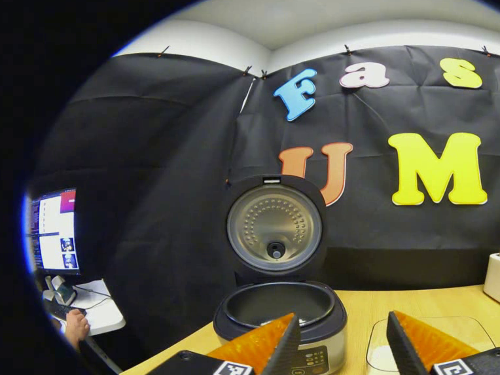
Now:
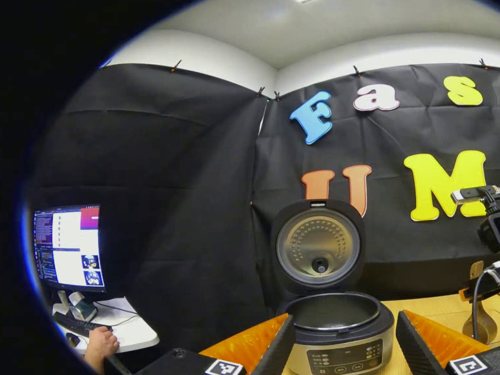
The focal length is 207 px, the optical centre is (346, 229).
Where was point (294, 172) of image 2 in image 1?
[272, 149]
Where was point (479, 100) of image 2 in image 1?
[478, 83]
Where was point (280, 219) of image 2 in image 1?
[232, 197]
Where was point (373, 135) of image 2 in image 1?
[358, 112]
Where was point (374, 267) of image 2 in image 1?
[348, 253]
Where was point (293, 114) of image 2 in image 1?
[277, 91]
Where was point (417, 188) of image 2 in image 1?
[401, 169]
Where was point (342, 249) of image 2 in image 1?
[301, 232]
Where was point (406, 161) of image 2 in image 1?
[390, 140]
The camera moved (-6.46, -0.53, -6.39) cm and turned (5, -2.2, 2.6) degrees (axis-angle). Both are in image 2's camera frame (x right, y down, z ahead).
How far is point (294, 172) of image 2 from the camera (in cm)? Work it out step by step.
Match in image 1: (272, 149)
Lens distortion: too large to triangulate
Estimated depth ≈ 91.1 cm
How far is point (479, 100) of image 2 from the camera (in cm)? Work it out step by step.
Match in image 1: (478, 83)
Lens distortion: too large to triangulate
Estimated depth ≈ 59.4 cm
